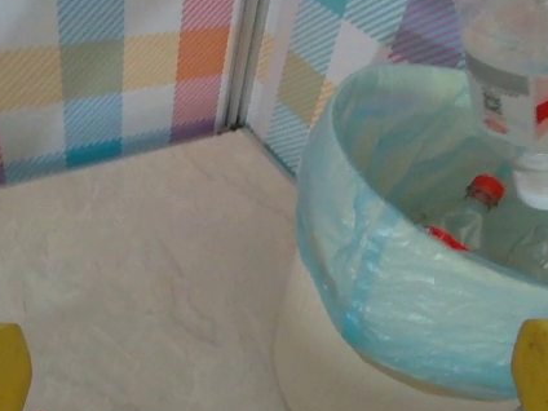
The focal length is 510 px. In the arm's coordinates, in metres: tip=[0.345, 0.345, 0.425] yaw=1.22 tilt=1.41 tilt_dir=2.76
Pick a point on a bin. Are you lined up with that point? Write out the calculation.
Bin: at (372, 273)
Going straight down, the gripper lands: below the image
Gap right in the image ≈ 0.095 m
Gap up in the image ≈ 0.155 m
Image right, in the arm's axes = (cos(yaw), sin(yaw)) = (cos(1.22), sin(1.22)) = (0.344, 0.939)
Image up, in the arm's axes = (-sin(yaw), cos(yaw)) = (-0.939, 0.344)
Move = gap right × image right + gap up × image up = 0.095 × (0.344, 0.939) + 0.155 × (-0.939, 0.344) = (-0.113, 0.143) m
Target = tip + move = (0.345, 0.345) + (-0.113, 0.143) = (0.232, 0.488) m
Distance to move = √((-0.113)² + 0.143²) = 0.182 m
Lined up (within 0.02 m)? 0.182 ≥ 0.02, so no
